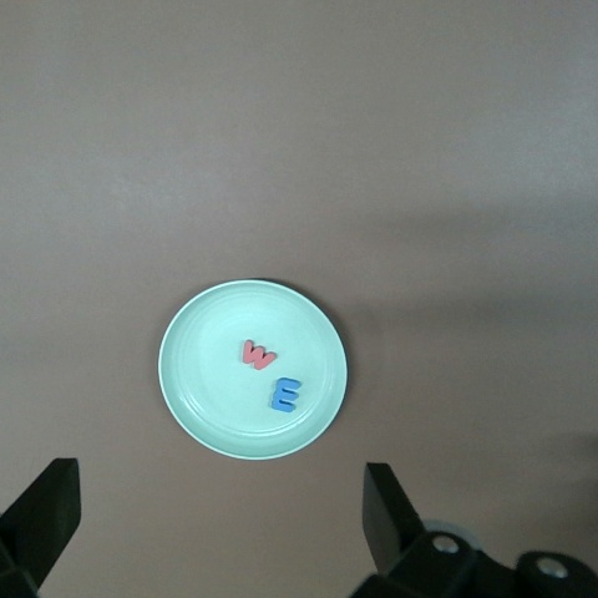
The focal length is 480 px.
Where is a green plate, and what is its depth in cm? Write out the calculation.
Position in the image: (219, 395)
Opposite edges: (158, 370), (345, 370)
Size in the image = 345 - 158 = 187 px
Physical size: about 20.0 cm
Distance from the camera = focal length * physical size / size in the image = 480 * 20.0 / 187 = 51.3 cm
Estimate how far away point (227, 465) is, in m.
0.565
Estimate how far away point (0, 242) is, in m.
0.538
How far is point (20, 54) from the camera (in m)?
0.496
